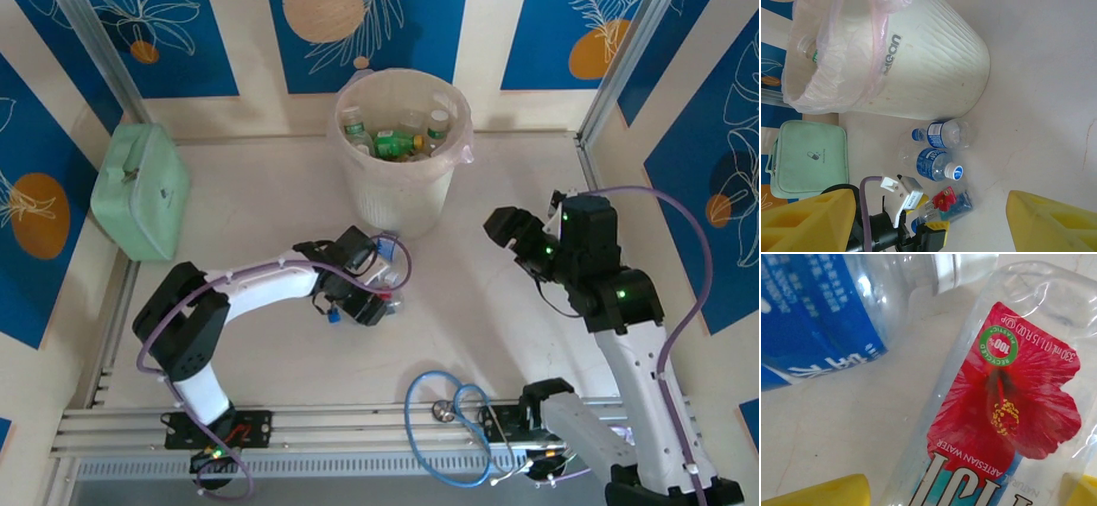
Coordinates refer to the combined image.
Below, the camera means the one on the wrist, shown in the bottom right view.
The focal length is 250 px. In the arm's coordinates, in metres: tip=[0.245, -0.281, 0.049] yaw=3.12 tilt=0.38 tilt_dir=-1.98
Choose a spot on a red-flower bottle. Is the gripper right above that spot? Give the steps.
Red-flower bottle: at (1010, 414)
Going straight down, the gripper lands at: (964, 486)
Gap right in the picture ≈ 0.011 m
Gap up in the picture ≈ 0.031 m
Picture right, in the arm's axes = (cos(yaw), sin(yaw)) = (cos(3.12), sin(3.12)) = (-1.000, 0.022)
Picture up, in the arm's axes = (-sin(yaw), cos(yaw)) = (-0.022, -1.000)
Move = gap right · picture right + gap up · picture up = 0.011 · (-1.000, 0.022) + 0.031 · (-0.022, -1.000) = (-0.012, -0.031) m
Goal = tip + move = (0.245, -0.281) + (-0.012, -0.031) = (0.233, -0.312) m
Distance to move = √((-0.012)² + (-0.031)²) = 0.033 m
Lined up (within 0.02 m)? 0.033 ≥ 0.02, so no
